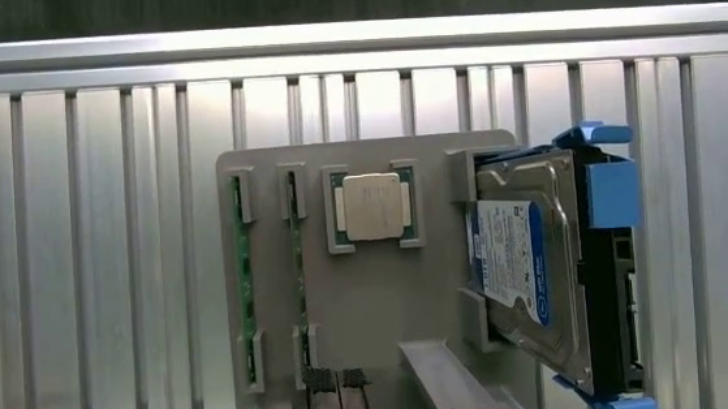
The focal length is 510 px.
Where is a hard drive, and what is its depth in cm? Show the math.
Position in the image: (552, 215)
Endpoints: (551, 146), (557, 372)
Apparent span = √((557 − 551)² + (372 − 146)²) = 226 px
True span ≈ 10.3 cm
Distance from the camera = focal length × true span / apparent span = 510 × 10.3 / 226 = 23.2 cm
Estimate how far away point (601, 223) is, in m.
0.201
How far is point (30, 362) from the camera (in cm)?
36.0
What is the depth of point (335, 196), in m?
0.342
